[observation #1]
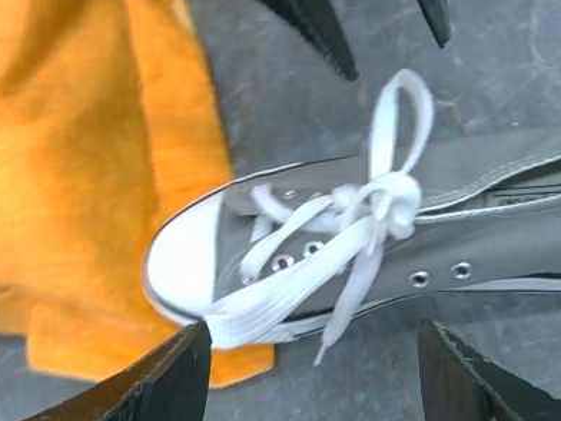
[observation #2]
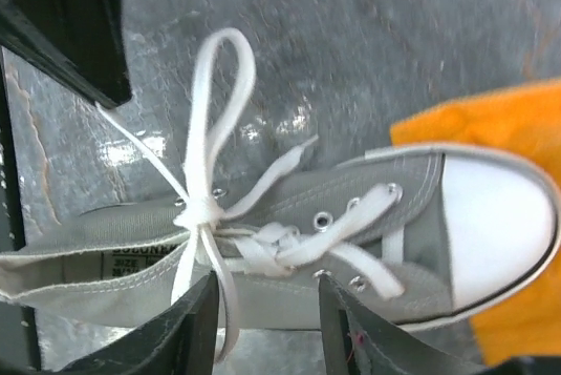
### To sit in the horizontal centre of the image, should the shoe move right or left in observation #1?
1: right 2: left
2

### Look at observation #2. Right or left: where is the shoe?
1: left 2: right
2

